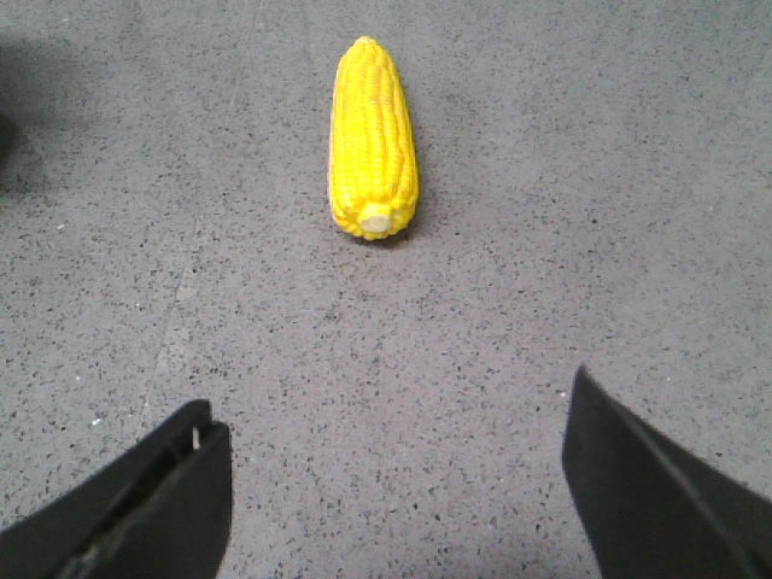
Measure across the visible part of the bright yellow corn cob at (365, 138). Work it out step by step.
Physical size ≈ 4.8 cm
Edge pixels: (331, 138), (411, 138)
Size in the image = 411 − 331 = 80 px
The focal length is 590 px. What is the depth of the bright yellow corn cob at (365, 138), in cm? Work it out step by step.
Distance from the camera = focal length × physical size ÷ size in the image = 590 × 4.8 ÷ 80 = 35.4 cm
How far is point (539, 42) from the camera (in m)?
0.482
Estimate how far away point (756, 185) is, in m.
0.381
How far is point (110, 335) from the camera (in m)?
0.308
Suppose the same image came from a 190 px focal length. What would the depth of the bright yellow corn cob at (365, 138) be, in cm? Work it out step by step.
Distance from the camera = focal length × physical size ÷ size in the image = 190 × 4.8 ÷ 80 = 11.4 cm
